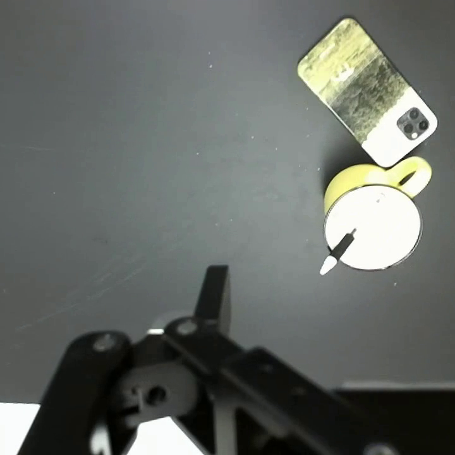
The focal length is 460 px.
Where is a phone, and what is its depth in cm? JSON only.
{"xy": [347, 71], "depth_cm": 46.9}
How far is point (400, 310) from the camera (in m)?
0.595
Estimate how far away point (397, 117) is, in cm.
48.5
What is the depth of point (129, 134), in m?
0.516
